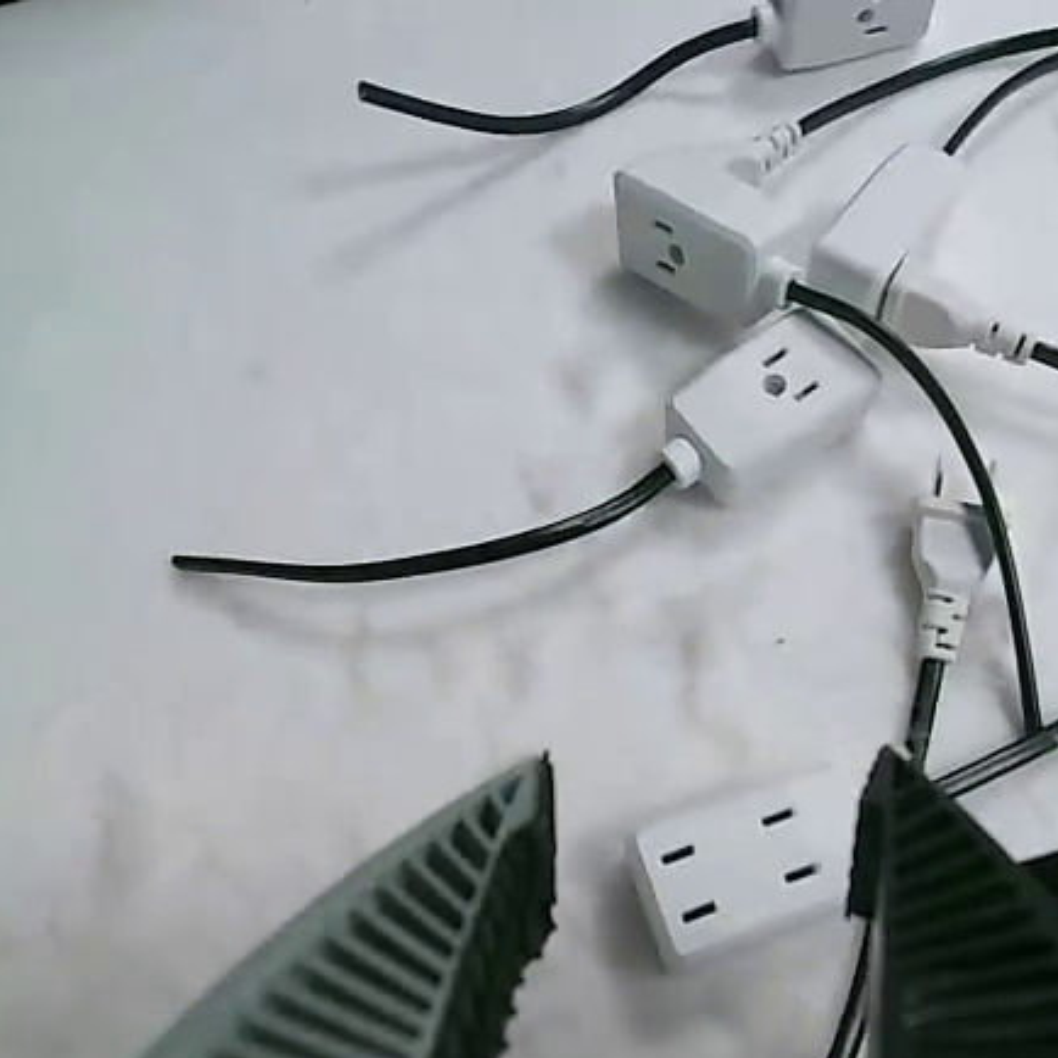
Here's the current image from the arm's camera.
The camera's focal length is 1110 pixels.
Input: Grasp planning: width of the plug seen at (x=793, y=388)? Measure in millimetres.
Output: Best guess: 30 mm.
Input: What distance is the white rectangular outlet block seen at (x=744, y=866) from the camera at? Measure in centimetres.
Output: It's about 21 cm away.
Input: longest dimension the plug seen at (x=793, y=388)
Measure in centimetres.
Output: It's 5 cm long.
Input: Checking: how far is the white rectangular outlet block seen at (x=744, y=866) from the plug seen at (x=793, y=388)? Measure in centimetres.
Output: They're about 11 cm apart.
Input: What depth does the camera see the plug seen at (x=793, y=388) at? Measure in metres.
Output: Its depth is about 0.25 m.
